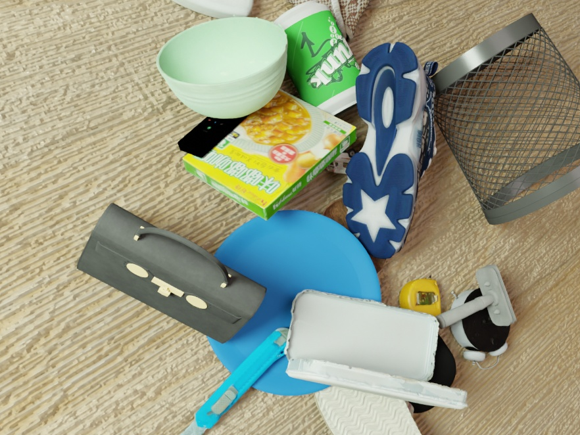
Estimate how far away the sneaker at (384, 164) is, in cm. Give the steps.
Edges: (402, 42), (377, 258)
Actual size across the view ≈ 28.5 cm
Apparent size = sqrt((402 - 377)^2 + (258 - 42)^2) = 217 px
Focal length ≈ 600 px
Distance = focal length * actual size / apparent size = 600 * 28.5 / 217 = 78.8 cm
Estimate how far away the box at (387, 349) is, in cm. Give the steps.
Edges: (286, 355), (466, 392)
Actual size across the view ≈ 21.4 cm
Apparent size = sqrt((466 - 286)^2 + (392 - 355)^2) = 184 px
Distance = focal length * actual size / apparent size = 600 * 21.4 / 184 = 69.8 cm
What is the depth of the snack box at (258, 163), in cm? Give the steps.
Edges: (182, 159), (355, 128)
Actual size across the view ≈ 21.2 cm
Apparent size = sqrt((355 - 182)^2 + (159 - 128)^2) = 176 px
Distance = focal length * actual size / apparent size = 600 * 21.2 / 176 = 72.3 cm
